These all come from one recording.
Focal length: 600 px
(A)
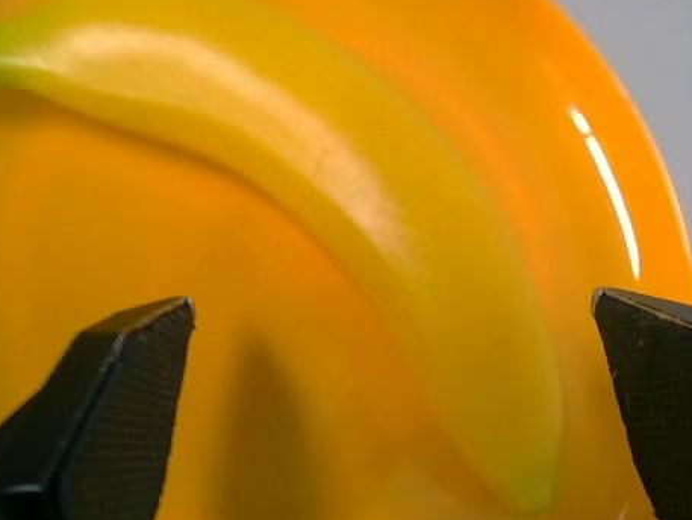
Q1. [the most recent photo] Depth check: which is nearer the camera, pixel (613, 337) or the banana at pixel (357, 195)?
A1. Pixel (613, 337).

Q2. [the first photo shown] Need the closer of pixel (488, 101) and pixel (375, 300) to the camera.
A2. Pixel (375, 300).

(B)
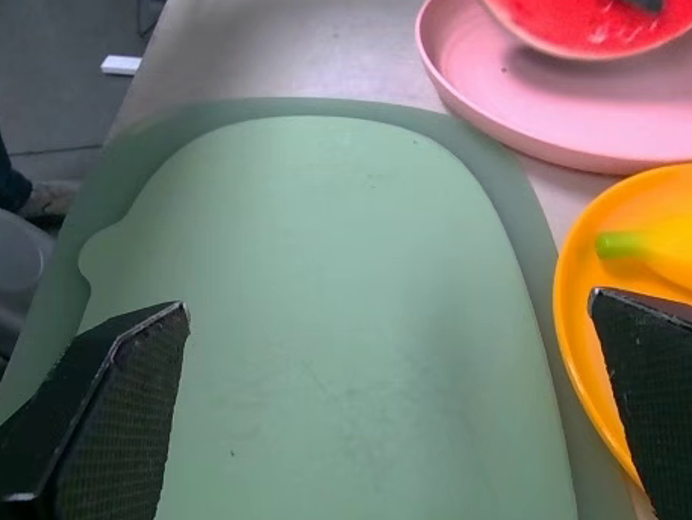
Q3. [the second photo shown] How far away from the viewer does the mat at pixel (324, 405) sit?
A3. Approx. 0.209 m.

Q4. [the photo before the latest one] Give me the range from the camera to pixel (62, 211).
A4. Approx. 0.122 m.

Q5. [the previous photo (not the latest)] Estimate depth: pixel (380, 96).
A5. Approx. 0.131 m.

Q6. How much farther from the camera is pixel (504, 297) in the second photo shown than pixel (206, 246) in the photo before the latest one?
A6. 0.110 m.

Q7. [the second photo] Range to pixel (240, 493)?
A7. Approx. 0.189 m.

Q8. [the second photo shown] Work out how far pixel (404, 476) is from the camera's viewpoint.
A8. Approx. 0.194 m.

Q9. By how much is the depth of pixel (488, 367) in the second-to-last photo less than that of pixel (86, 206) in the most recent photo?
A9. 0.149 m.

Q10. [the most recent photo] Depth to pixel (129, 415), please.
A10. Approx. 0.073 m.

